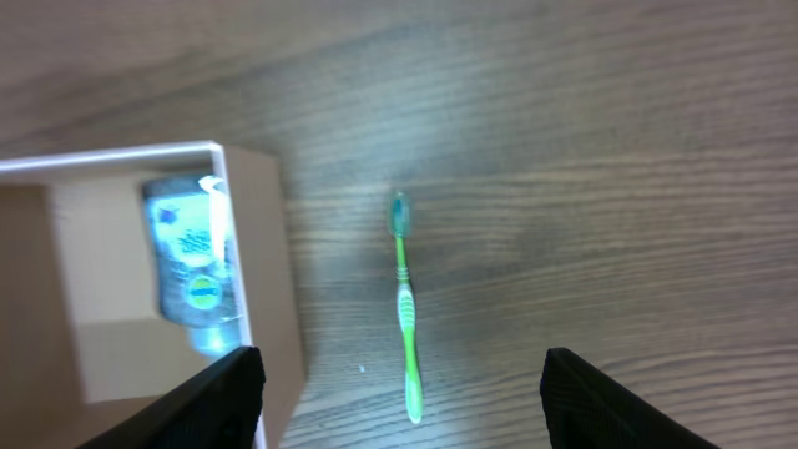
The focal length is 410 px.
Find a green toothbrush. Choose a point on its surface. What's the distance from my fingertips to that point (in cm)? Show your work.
Where the fingertips would meet: pixel (394, 371), depth ≈ 9.5 cm
Green toothbrush: pixel (400, 205), depth ≈ 31.7 cm
Forward = object depth − fingertip depth = 31.7 − 9.5 = 22.2 cm
Right of the fingertips ≈ 0.4 cm
Down from the fingertips ≈ -4.9 cm
Straight-line distance = √(forward² + right² + down²) = √(22.2² + 0.4² + (-4.9)²) = 22.7 cm
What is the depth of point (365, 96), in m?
0.310
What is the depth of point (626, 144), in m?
0.314
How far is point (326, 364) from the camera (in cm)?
33.0
